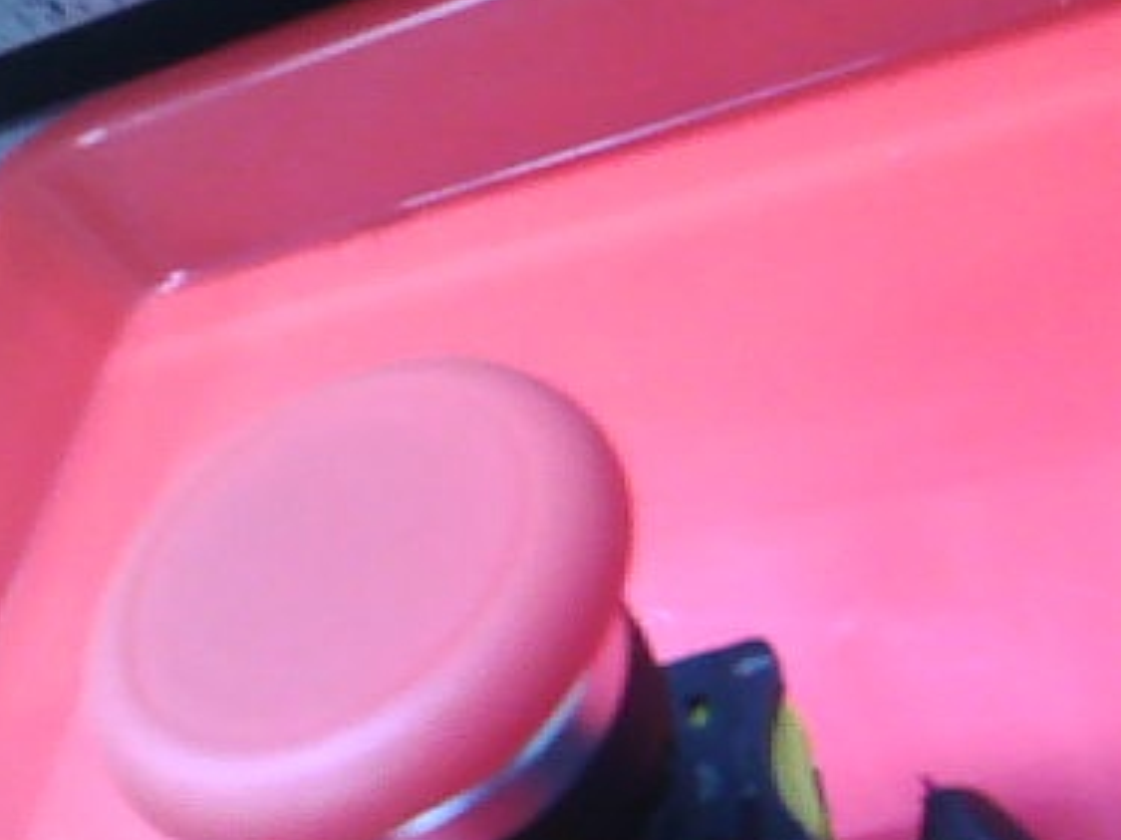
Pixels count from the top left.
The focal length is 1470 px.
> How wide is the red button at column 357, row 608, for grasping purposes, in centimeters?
~3.6 centimeters.
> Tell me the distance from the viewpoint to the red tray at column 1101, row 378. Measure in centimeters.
~18.2 centimeters.
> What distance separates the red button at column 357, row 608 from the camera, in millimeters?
~91 millimeters.
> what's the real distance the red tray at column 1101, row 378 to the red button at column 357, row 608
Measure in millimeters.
~121 millimeters.
